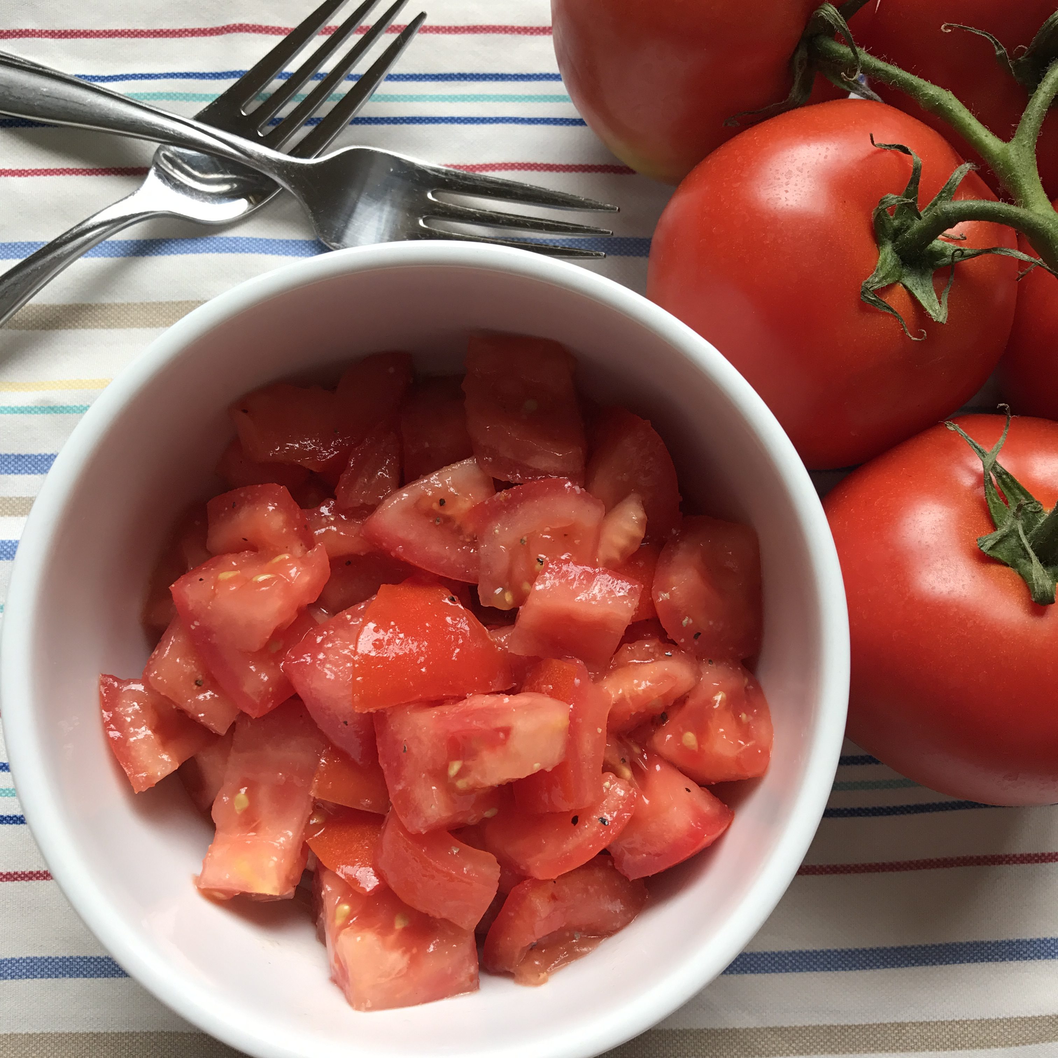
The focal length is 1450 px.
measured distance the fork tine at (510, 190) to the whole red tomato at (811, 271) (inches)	3.0
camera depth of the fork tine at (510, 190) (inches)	12.7
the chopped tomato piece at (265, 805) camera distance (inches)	10.7
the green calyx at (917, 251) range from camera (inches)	11.1
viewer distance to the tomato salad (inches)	10.4
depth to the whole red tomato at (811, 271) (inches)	11.1
